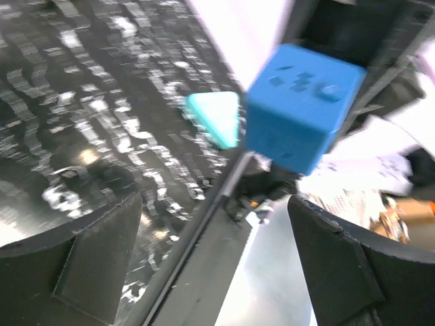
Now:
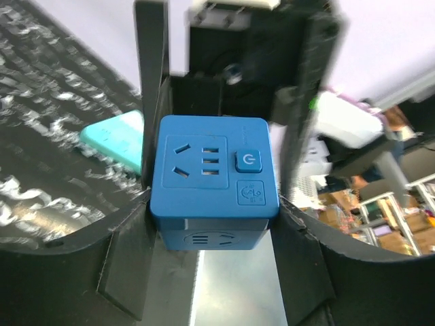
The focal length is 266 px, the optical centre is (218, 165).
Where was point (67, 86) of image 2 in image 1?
[183, 56]
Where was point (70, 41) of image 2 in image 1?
[193, 19]
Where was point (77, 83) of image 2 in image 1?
[191, 56]
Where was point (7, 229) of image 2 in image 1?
[123, 156]
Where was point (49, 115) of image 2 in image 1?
[167, 76]
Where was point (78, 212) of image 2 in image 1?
[170, 162]
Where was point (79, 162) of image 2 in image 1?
[178, 122]
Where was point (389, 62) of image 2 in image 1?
out of view
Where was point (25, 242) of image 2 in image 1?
[132, 170]
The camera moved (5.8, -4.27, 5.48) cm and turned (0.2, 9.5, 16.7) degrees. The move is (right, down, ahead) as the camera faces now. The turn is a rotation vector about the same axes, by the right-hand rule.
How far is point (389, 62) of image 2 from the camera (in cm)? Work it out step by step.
Same point in image 1: out of view, so can't triangulate
Depth ≈ 69.6 cm
